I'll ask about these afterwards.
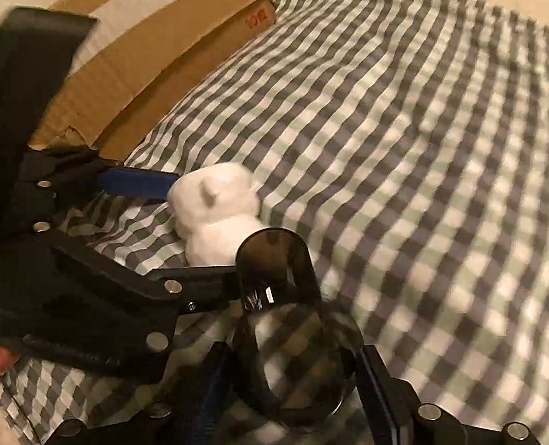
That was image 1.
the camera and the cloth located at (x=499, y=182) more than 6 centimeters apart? Yes.
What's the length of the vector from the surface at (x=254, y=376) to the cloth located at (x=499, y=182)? 15.3 centimeters.
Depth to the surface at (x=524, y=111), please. 15.3 centimeters.
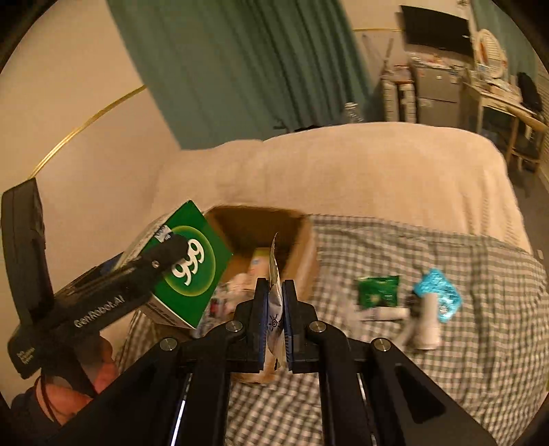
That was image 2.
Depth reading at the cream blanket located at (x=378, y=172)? 46.0 centimeters.
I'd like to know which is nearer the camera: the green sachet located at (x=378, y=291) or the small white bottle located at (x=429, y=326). The small white bottle.
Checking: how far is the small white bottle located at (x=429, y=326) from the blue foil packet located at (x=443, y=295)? 7.6 centimeters.
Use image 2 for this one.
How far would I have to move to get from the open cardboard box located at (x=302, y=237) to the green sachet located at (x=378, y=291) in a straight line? 17.3 centimeters.
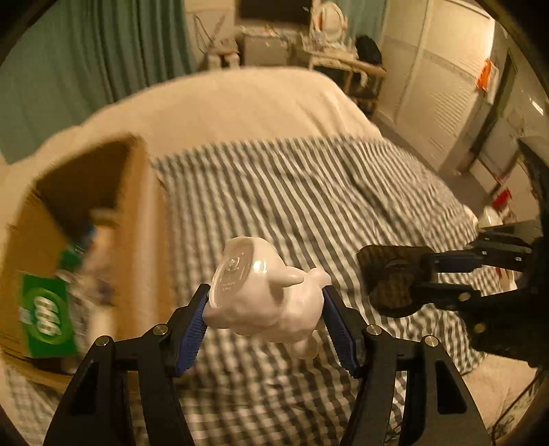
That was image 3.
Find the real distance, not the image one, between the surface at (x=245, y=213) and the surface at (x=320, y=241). 11.5 centimeters.
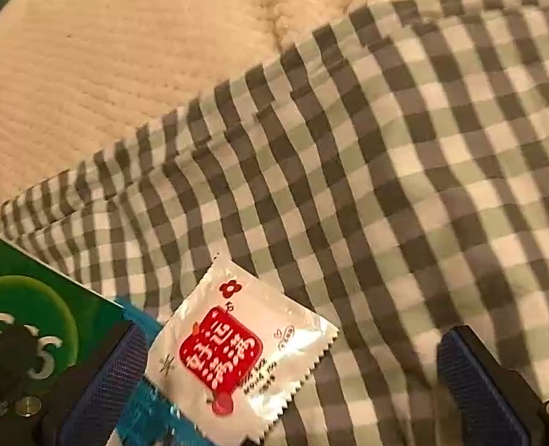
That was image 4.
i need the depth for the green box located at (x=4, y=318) 12.3 centimeters.
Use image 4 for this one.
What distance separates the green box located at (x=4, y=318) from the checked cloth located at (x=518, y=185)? 19.1 centimeters.
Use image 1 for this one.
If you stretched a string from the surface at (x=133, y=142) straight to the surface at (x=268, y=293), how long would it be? 20.0 centimeters.
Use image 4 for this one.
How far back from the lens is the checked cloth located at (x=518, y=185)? 10.9 centimeters.
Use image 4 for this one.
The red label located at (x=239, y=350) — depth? 14.2 centimeters.
